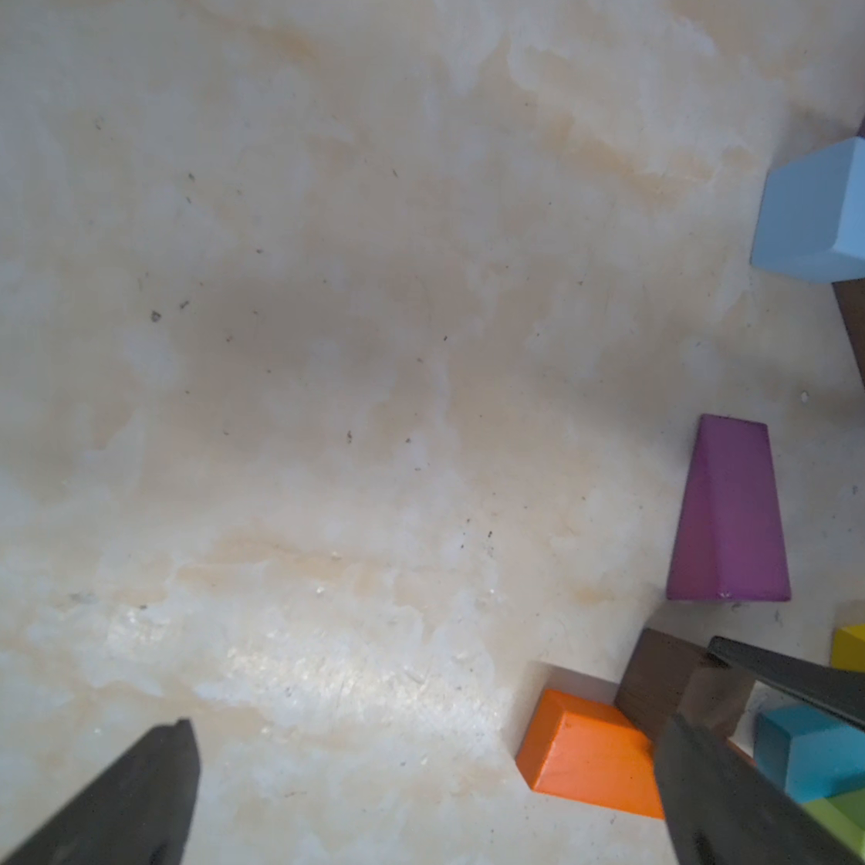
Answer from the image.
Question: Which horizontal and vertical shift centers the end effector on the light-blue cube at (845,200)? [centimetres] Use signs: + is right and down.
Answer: [12.4, -8.1]

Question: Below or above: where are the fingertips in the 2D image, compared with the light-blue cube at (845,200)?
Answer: below

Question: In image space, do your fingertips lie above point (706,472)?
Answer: no

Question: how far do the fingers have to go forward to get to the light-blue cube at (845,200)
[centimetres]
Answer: 10.1

